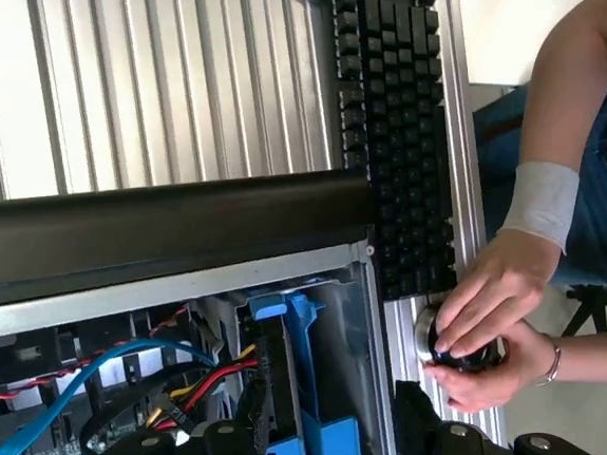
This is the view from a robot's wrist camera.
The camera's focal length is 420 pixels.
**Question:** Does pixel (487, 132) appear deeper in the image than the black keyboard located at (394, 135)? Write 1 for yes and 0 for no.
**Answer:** 1

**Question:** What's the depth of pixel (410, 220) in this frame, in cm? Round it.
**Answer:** 40 centimeters.

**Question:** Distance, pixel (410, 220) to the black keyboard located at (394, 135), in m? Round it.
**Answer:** 0.08 meters.

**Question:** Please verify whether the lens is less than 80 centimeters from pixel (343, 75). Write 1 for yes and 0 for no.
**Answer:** 1

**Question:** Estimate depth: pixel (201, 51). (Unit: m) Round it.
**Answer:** 0.35 meters.

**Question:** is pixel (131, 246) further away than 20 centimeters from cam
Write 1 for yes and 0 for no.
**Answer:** 0

